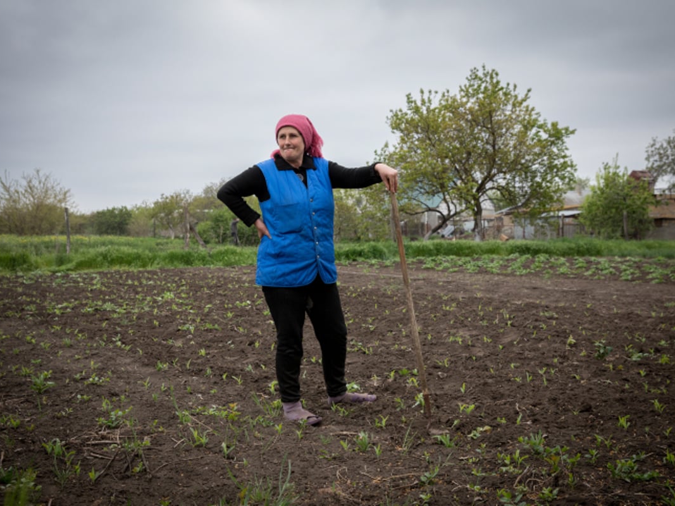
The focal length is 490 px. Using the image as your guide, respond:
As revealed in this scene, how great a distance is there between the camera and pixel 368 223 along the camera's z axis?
2196 centimetres

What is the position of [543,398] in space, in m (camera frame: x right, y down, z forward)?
(1.39, 0.98, 3.30)

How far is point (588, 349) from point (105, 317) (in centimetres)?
539

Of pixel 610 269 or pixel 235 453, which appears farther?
pixel 610 269

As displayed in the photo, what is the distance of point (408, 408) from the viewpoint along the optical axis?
331 cm

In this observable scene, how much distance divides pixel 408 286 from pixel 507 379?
3.97 feet

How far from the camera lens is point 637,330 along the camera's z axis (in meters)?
4.72

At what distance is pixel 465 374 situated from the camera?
12.7 ft

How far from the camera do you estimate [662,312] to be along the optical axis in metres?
5.71

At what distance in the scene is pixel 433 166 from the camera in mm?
18936

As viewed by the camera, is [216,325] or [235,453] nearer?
[235,453]

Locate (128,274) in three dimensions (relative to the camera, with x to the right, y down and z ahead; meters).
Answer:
(-4.41, 0.45, 10.35)

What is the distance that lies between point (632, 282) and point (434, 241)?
7.71 metres

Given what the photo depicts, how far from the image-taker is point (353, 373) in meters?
4.09

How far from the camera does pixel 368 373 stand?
407cm

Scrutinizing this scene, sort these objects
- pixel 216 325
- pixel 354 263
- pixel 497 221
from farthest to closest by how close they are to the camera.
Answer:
1. pixel 497 221
2. pixel 354 263
3. pixel 216 325

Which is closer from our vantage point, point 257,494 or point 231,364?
point 257,494

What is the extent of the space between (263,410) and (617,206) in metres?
23.1

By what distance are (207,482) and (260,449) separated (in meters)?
0.40

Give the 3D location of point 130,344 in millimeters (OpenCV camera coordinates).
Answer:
(-2092, 925, 4975)

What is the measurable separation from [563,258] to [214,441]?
12451mm

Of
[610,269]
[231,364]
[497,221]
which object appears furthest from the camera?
[497,221]

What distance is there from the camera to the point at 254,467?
8.26 ft
